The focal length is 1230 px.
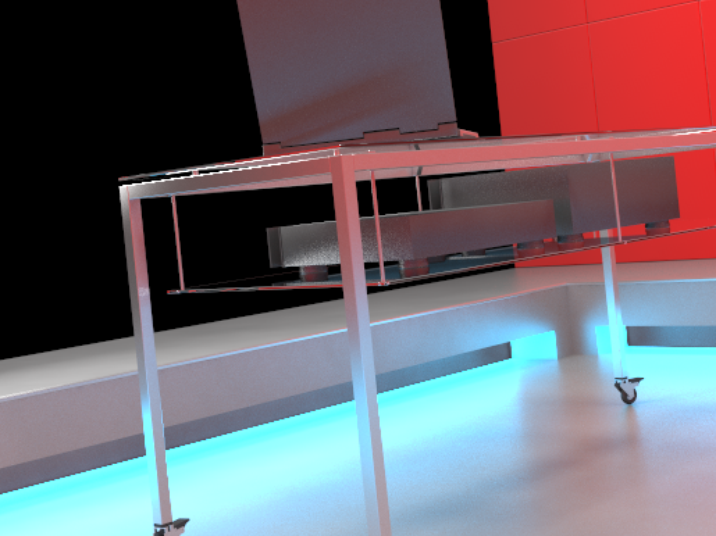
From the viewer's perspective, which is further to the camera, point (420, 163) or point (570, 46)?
point (570, 46)

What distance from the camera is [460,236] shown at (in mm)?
2226

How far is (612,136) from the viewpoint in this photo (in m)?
2.52

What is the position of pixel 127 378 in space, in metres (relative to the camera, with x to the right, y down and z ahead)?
(-0.56, 0.27, 2.98)

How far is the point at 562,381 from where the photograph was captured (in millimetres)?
3807

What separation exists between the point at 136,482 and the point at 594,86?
293 centimetres

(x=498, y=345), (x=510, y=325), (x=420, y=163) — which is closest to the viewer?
(x=420, y=163)

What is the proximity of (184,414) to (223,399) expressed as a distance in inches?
5.2

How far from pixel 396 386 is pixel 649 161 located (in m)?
1.50

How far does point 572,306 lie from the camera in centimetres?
434

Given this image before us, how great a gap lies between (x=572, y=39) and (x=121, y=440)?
112 inches

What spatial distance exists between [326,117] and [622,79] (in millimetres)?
3178

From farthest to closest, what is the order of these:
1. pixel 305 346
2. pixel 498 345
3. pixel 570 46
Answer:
pixel 570 46 > pixel 498 345 > pixel 305 346

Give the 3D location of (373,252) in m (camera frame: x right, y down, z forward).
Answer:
(0.03, -0.03, 2.19)

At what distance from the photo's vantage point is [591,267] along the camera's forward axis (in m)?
5.05

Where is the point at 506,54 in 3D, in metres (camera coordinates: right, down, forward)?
(0.65, -0.94, 5.38)

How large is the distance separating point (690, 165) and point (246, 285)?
10.3ft

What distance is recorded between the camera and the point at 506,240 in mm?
2325

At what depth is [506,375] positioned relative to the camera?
159 inches

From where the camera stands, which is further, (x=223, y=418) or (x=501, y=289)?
(x=501, y=289)

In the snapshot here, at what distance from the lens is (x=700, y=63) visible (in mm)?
4773

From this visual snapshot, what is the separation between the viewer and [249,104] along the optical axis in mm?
4370
